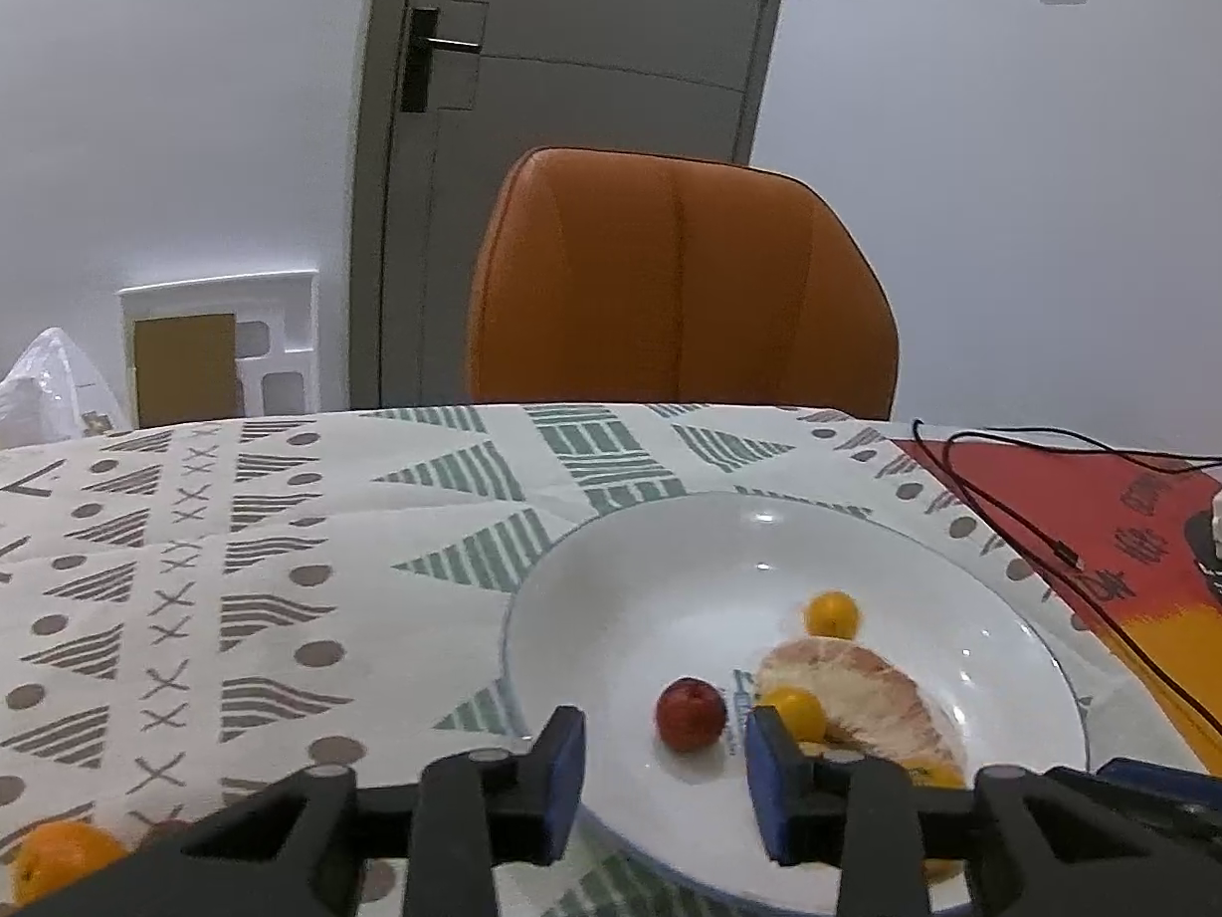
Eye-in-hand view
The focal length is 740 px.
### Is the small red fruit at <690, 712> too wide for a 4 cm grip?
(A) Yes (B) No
B

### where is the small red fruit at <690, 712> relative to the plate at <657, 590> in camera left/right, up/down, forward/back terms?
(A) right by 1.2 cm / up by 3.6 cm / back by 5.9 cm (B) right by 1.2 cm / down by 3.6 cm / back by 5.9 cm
B

